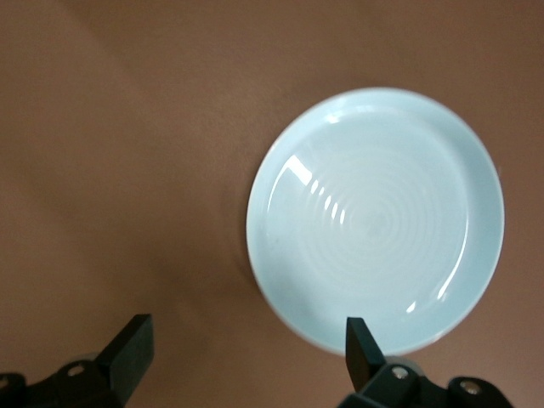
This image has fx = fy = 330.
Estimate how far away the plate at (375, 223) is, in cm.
23.9
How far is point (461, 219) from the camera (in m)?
0.245
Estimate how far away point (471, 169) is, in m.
0.239
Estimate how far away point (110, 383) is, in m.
0.112
